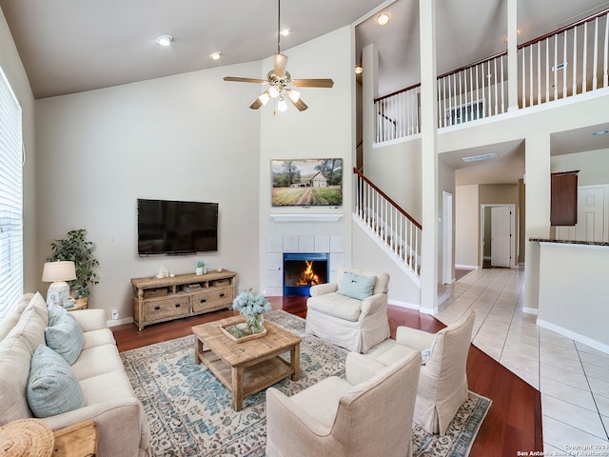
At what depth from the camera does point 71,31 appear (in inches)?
98.5

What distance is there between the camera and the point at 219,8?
326 centimetres

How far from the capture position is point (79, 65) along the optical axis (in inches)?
117

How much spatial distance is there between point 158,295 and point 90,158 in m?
2.05

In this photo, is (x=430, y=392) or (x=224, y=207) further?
(x=224, y=207)

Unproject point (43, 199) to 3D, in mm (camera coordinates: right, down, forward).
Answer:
(-3205, -356, 3346)

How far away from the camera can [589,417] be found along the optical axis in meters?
2.00

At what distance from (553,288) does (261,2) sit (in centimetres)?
536

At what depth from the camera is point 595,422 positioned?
1.95m

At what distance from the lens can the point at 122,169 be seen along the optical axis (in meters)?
3.86

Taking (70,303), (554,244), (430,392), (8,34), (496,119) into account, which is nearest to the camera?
(430,392)

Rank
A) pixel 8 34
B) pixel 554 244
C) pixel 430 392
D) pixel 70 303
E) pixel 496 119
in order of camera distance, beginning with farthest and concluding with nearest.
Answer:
pixel 496 119, pixel 554 244, pixel 70 303, pixel 8 34, pixel 430 392

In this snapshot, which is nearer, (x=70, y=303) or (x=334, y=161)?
(x=70, y=303)

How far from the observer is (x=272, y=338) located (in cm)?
247

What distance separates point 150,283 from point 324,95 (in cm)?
443

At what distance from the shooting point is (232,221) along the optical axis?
197 inches

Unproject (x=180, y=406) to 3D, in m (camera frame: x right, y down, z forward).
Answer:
(-0.97, 1.39, 2.14)

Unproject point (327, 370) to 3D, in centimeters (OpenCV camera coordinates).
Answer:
(23, 137, 263)

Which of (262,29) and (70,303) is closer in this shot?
(70,303)

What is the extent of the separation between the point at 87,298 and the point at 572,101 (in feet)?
22.8

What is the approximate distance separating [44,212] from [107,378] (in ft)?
8.78

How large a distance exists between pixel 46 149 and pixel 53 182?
40 centimetres

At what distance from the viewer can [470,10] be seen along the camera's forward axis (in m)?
4.91
